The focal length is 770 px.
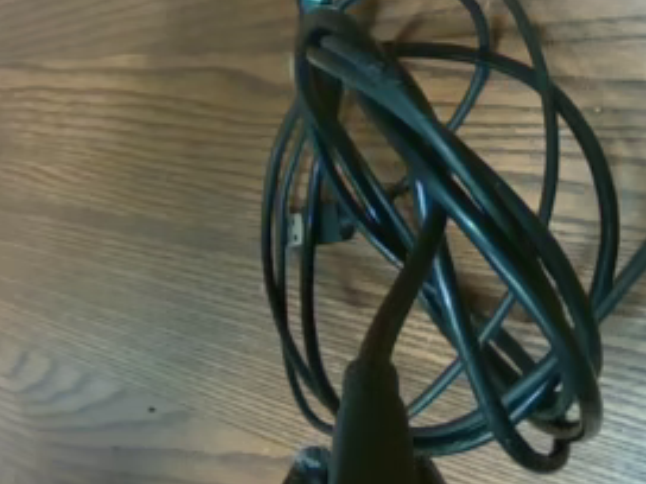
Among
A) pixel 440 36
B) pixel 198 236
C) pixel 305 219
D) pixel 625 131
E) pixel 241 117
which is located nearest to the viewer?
pixel 625 131

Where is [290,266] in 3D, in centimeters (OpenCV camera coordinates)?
(-1.2, 0.9, 30.5)

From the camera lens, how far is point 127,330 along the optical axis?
15.39 inches

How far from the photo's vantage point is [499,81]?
231mm

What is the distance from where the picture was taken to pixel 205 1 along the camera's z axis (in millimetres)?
307

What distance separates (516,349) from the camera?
0.795 ft

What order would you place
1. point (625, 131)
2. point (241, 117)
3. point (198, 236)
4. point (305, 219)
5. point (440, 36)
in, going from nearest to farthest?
point (625, 131)
point (440, 36)
point (305, 219)
point (241, 117)
point (198, 236)

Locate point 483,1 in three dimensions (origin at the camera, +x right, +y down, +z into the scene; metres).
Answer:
(0.049, -0.074, 0.229)

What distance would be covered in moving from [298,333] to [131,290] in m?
0.11

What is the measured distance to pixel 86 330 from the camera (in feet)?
1.36

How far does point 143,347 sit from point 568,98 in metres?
0.25

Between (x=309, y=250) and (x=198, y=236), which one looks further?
(x=198, y=236)

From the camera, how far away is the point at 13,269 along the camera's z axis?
1.486 ft

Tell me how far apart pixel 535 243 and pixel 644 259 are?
87 millimetres

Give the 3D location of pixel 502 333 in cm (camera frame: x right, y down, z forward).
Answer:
(5.8, 2.9, 24.4)

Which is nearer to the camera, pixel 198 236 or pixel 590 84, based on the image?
pixel 590 84

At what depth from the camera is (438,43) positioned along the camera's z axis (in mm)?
239

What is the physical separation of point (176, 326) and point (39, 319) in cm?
12.1

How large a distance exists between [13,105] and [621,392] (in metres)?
0.34

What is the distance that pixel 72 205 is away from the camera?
0.40 metres

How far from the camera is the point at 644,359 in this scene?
0.722 ft

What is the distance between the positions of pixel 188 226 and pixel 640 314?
0.20 meters

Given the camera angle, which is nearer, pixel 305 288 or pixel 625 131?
pixel 625 131
